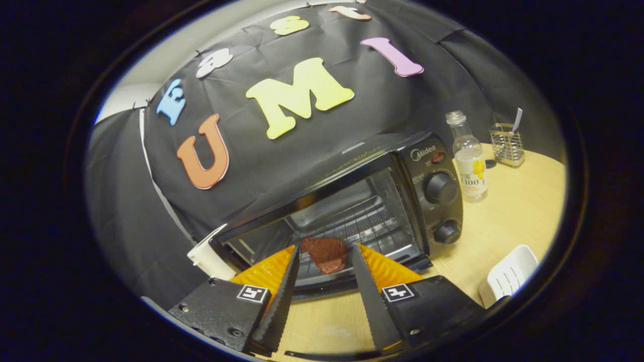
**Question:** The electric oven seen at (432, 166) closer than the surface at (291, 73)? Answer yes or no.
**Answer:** yes

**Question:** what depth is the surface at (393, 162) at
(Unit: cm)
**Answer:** about 14.8 centimeters

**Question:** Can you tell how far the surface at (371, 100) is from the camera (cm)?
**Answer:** about 47.7 centimeters

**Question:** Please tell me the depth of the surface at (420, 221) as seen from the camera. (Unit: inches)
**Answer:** about 6.5 inches

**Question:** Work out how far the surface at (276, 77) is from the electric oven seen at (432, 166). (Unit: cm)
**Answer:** about 64.8 centimeters

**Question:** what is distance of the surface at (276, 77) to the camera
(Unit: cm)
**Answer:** about 48.4 centimeters

